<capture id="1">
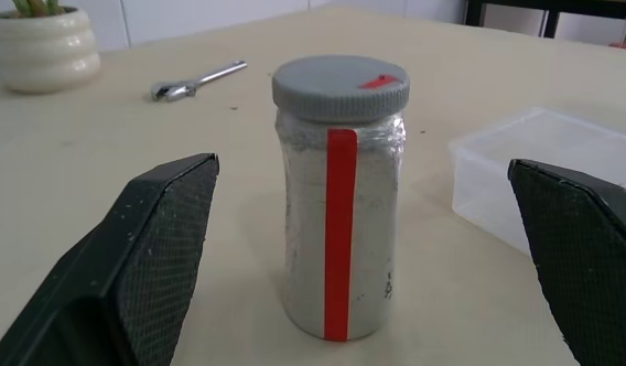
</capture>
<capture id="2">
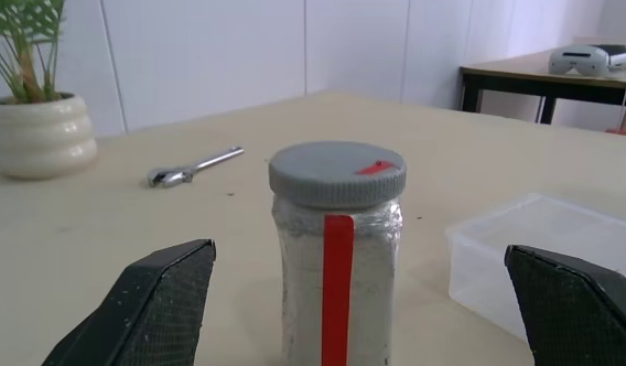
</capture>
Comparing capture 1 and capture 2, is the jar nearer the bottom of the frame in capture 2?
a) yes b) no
a

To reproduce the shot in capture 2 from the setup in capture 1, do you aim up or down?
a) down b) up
b

